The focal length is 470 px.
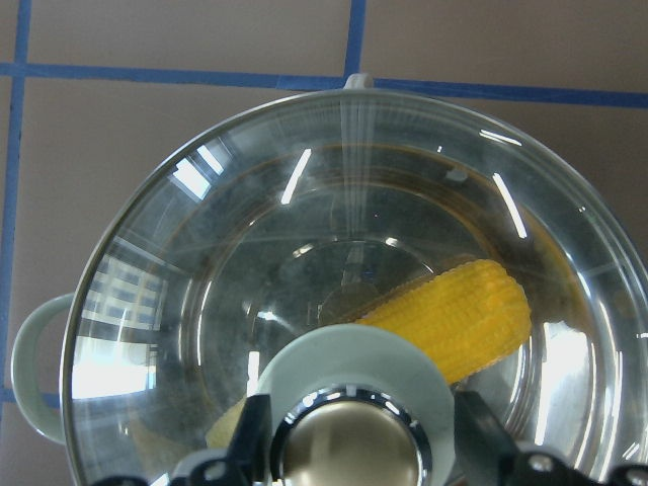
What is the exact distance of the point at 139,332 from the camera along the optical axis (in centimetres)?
21.1

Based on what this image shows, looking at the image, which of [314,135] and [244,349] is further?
[244,349]

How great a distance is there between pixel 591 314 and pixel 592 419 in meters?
0.045

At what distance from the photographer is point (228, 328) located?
0.274 m

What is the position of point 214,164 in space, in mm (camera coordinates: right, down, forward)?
(-51, -33, 207)

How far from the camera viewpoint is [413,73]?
31.6 centimetres

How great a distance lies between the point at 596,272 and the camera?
0.188 meters

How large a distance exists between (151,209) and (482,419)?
0.149 metres

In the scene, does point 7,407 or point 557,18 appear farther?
point 7,407

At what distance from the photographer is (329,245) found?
0.291 m

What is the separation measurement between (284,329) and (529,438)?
15.0 centimetres

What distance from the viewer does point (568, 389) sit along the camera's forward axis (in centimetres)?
20.8

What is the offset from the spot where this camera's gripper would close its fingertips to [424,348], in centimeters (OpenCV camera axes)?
(3.4, -0.9, 6.1)

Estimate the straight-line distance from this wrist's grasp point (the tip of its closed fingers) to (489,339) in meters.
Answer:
0.088

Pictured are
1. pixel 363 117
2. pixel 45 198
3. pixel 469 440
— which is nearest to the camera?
pixel 469 440

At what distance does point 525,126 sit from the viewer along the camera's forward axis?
0.309 metres

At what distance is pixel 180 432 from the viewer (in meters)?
0.225

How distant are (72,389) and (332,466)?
12.6 centimetres

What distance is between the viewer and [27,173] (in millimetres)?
339

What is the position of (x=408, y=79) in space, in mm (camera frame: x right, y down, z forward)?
(53, -108, 316)

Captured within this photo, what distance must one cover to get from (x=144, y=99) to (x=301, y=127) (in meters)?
0.177

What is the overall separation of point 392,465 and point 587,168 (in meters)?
0.260

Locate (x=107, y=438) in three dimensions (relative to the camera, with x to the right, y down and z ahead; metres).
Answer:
(-0.095, 0.085, 0.199)

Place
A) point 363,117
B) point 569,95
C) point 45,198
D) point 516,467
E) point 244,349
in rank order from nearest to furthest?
point 516,467
point 363,117
point 244,349
point 569,95
point 45,198

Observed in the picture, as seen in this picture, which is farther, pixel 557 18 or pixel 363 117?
pixel 557 18

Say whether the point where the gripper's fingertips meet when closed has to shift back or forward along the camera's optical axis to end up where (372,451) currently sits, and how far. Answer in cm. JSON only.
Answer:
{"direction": "back", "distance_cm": 3.4}

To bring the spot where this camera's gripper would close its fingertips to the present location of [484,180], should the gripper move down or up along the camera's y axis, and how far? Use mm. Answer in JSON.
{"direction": "up", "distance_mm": 85}
